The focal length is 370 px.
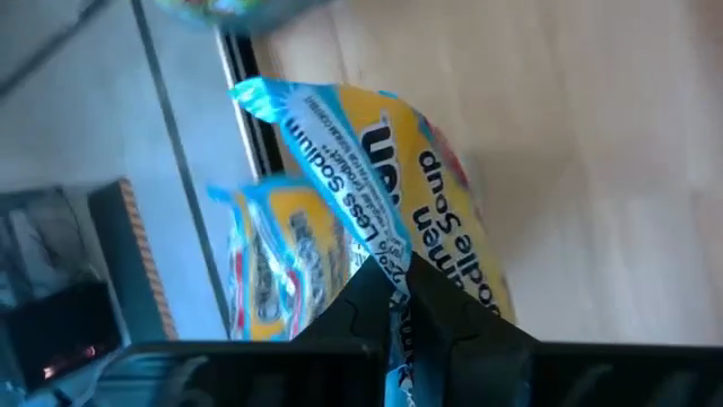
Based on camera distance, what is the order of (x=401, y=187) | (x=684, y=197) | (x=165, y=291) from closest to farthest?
(x=401, y=187) → (x=684, y=197) → (x=165, y=291)

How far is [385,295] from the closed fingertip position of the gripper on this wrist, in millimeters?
33

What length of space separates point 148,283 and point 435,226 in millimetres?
2311

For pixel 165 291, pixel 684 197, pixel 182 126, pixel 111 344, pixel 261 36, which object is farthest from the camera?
pixel 111 344

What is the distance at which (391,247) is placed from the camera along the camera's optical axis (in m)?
0.089

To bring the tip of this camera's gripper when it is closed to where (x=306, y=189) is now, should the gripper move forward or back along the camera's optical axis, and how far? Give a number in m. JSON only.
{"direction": "forward", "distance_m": 0.137}

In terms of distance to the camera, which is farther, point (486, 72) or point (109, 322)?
point (109, 322)

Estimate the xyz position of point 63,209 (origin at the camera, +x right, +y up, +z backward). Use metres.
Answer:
(-1.992, -0.021, -2.403)

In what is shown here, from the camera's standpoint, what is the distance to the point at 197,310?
73.71 inches

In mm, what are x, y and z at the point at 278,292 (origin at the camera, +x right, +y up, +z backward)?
(-59, -59, -254)

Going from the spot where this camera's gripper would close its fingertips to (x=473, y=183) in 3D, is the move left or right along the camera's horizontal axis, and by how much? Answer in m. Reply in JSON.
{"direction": "right", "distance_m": 0.075}

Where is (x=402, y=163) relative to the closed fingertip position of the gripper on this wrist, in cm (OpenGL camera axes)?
(0.1, 3.2, 0.2)

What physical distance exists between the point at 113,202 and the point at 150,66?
0.835 meters

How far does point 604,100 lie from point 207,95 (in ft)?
5.294

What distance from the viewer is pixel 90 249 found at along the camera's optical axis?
7.524 feet

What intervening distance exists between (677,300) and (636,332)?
3.4cm

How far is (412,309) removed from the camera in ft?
0.269

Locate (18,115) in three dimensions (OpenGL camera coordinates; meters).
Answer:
(-2.371, 0.622, -2.490)

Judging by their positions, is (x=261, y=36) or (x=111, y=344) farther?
(x=111, y=344)

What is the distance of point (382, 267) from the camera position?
89 mm

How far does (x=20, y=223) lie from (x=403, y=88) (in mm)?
3368

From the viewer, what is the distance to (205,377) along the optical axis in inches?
1.38

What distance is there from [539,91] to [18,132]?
344.2 centimetres

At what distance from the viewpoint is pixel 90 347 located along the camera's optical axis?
7.231ft

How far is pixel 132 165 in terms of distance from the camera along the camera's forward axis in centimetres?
192.0

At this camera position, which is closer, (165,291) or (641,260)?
(641,260)

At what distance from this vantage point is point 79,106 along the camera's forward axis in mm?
2081
